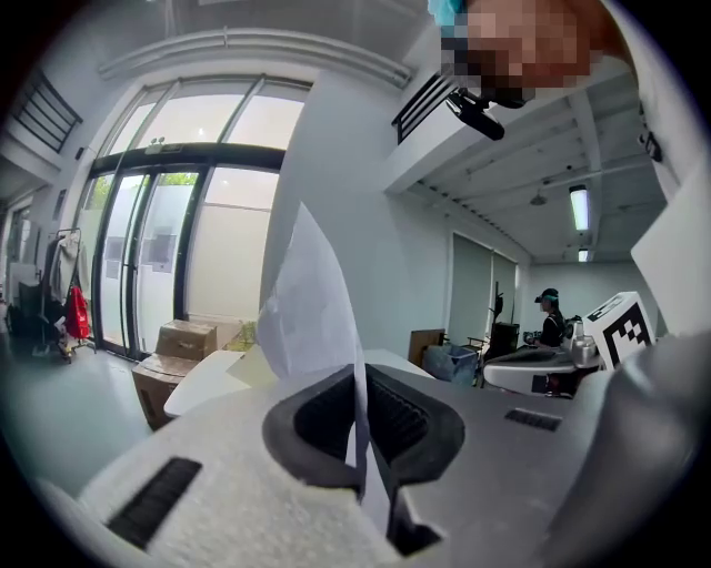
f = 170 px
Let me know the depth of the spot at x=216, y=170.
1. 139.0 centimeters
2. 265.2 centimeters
1.
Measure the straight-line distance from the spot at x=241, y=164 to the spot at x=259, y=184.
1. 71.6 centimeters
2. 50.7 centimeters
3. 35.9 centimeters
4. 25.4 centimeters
3.
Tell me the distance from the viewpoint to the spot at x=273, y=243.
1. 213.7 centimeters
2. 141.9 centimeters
2.
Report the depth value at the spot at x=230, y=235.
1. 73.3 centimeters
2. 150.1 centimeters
2.
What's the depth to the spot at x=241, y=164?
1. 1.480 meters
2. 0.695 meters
1.
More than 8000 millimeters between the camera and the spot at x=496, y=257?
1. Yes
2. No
2.
